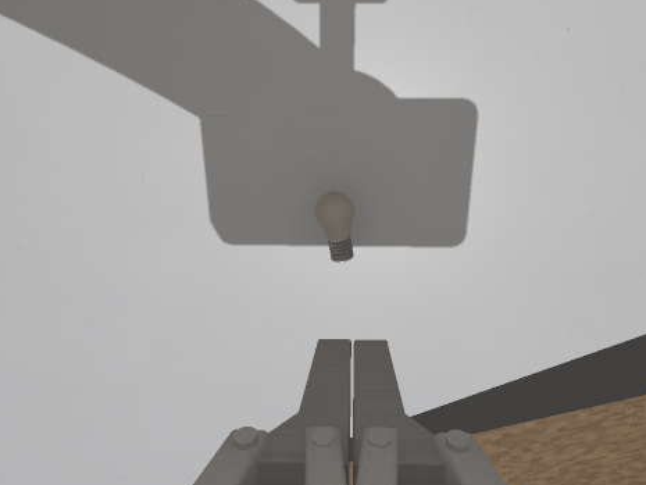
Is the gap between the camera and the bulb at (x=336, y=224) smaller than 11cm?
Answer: No
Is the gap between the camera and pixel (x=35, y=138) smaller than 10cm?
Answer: No
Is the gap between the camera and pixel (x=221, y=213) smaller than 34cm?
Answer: Yes
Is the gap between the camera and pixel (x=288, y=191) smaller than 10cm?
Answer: No
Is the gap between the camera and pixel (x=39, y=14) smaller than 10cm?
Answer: No
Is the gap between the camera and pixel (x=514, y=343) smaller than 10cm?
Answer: No
